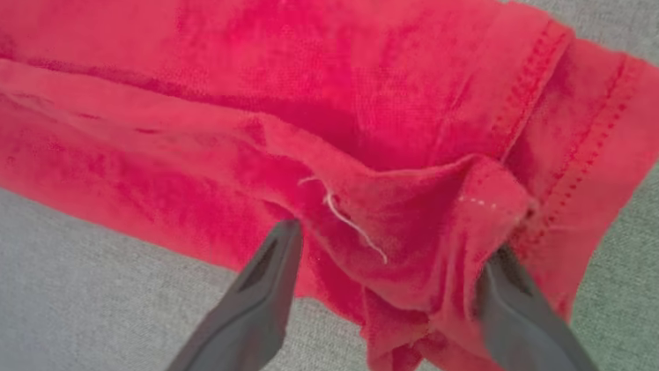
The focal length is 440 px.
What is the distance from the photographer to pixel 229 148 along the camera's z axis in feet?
0.488

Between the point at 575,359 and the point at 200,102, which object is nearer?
the point at 575,359

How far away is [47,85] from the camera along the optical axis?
173mm

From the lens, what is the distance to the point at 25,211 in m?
0.210

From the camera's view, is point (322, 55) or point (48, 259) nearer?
point (322, 55)

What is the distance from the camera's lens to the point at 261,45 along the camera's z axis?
0.144 m

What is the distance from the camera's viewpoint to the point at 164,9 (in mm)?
160

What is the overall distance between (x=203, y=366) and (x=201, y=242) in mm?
96

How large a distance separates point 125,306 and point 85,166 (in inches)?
2.33

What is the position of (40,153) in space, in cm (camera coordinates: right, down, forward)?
(-11.9, -1.3, 19.1)

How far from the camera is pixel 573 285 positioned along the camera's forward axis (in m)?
0.108

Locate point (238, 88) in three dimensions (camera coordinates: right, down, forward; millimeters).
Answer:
(-30, -32, 148)

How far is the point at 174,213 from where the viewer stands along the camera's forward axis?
167 millimetres

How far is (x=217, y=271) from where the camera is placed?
16.7 centimetres

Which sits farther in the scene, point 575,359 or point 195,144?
point 195,144

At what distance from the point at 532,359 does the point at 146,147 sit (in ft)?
0.474

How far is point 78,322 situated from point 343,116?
154 millimetres
